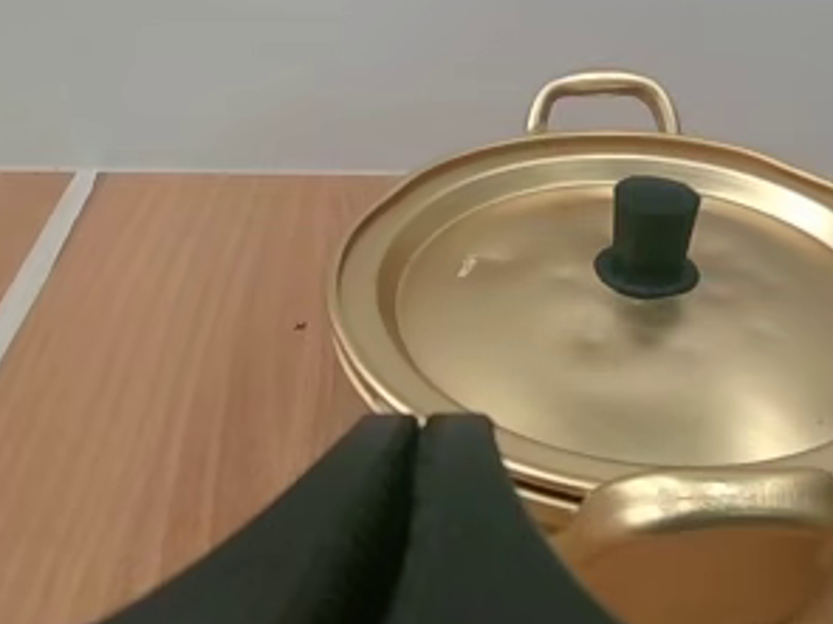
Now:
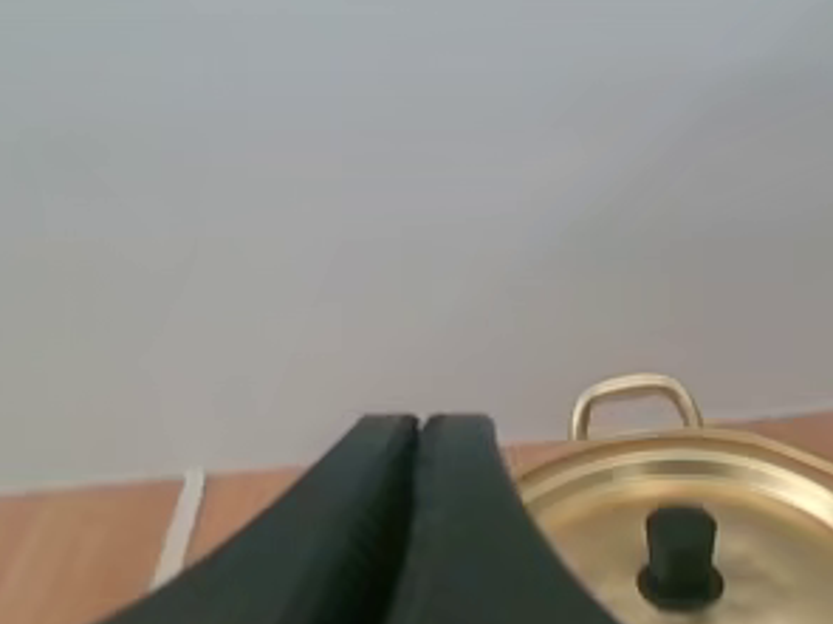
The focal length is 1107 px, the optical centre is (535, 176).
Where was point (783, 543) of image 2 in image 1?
[771, 250]
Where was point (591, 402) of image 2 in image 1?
[554, 93]
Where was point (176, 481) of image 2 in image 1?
[63, 176]
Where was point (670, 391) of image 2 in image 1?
[647, 91]
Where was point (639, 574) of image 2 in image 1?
[599, 256]
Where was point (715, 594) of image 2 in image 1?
[689, 284]
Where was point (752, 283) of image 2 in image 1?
[745, 17]
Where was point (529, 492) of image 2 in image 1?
[472, 171]
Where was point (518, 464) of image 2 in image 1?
[456, 195]
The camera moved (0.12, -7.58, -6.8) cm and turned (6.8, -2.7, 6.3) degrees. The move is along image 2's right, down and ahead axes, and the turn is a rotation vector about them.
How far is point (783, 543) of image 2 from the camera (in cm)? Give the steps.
In image 1: (771, 250)
Lens distortion: small
Without the rotation = (771, 250) rotated by (-6.8, 2.7, -6.3) degrees = (844, 355)
Shift in y = 355 - 543 = -188 px
Pixels from centre = 355 - 176 = 179 px
Depth = (focal length * move down - pixels from centre * move ahead) / shift = (1107 * (-7.58) - 179 * (-6.8)) / (-188) = (-8391.06 - (-1217.2)) / (-188) = -7173.86 / (-188) = 38.2 cm
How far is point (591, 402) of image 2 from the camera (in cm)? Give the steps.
In image 1: (554, 93)
Lens distortion: small
Without the rotation = (554, 93) rotated by (-6.8, 2.7, -6.3) degrees = (604, 220)
Shift in y = 220 - 402 = -182 px
Pixels from centre = 220 - 176 = 44 px
Depth = (focal length * move down - pixels from centre * move ahead) / shift = (1107 * (-7.58) - 44 * (-6.8)) / (-182) = (-8391.06 - (-299.2)) / (-182) = -8091.86 / (-182) = 44.5 cm
